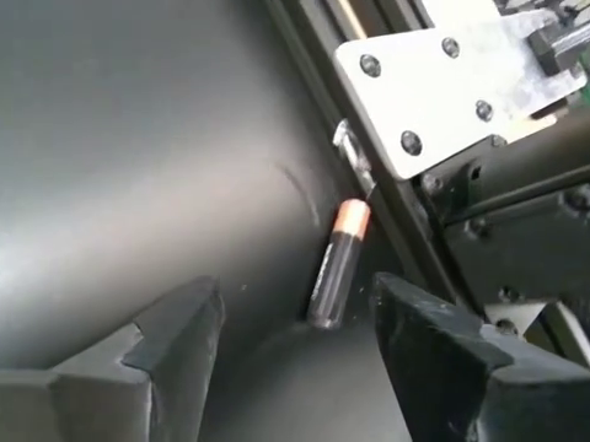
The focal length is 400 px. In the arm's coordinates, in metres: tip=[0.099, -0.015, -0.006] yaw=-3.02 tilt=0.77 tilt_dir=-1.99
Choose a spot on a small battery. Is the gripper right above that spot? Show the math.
Small battery: at (341, 257)
Going straight down, the gripper lands at: (264, 295)
Offset right in the image ≈ 0.022 m
Offset up in the image ≈ 0.011 m
Image right, in the arm's axes = (cos(yaw), sin(yaw)) = (cos(-3.02), sin(-3.02)) = (-0.993, -0.121)
Image up, in the arm's axes = (-sin(yaw), cos(yaw)) = (0.121, -0.993)
Move = offset right × image right + offset up × image up = 0.022 × (-0.993, -0.121) + 0.011 × (0.121, -0.993) = (-0.021, -0.014) m
Goal = tip + move = (0.099, -0.015) + (-0.021, -0.014) = (0.078, -0.029) m
Length of the move = √((-0.021)² + (-0.014)²) = 0.025 m
Lined up (within 0.02 m)? 0.025 ≥ 0.02, so no
